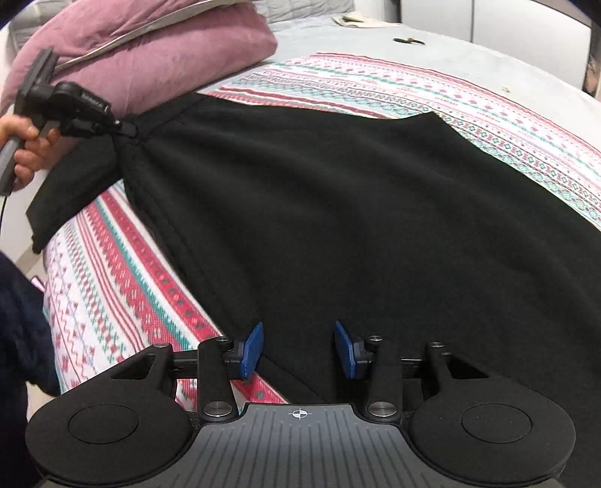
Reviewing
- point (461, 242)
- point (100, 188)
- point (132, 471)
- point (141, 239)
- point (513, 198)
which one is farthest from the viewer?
point (100, 188)

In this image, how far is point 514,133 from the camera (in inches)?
10.43

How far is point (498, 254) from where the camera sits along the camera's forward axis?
0.455ft

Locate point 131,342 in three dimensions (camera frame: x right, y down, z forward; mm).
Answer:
(-115, 54, 155)

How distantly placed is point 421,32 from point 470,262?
1485mm

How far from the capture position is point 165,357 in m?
0.077

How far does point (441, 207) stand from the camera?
160 mm

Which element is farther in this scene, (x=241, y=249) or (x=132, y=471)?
(x=241, y=249)

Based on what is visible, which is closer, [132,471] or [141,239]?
[132,471]

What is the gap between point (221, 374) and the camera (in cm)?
7.2

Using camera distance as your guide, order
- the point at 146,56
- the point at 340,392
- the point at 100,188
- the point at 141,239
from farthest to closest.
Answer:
1. the point at 146,56
2. the point at 100,188
3. the point at 141,239
4. the point at 340,392

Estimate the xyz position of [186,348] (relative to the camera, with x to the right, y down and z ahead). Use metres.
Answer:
(-0.070, 0.052, 0.150)

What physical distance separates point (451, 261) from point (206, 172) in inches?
8.18

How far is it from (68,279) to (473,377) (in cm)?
31.1

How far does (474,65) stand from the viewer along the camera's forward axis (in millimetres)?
522

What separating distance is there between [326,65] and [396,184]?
48.0cm

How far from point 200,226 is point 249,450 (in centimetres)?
18.1

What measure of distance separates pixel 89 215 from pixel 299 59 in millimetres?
577

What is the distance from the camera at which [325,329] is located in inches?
5.11

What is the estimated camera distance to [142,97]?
392 mm

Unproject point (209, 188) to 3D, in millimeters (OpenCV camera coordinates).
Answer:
(-79, -60, 218)

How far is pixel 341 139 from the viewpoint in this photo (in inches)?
8.76

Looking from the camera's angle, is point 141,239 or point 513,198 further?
point 141,239
